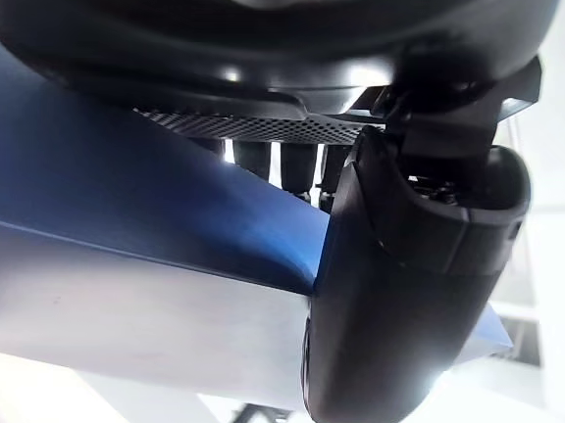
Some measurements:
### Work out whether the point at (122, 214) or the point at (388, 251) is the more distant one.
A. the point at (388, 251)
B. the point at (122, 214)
B. the point at (122, 214)

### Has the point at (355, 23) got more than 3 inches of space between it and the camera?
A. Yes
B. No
B. No

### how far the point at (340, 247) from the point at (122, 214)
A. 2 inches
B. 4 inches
A. 2 inches

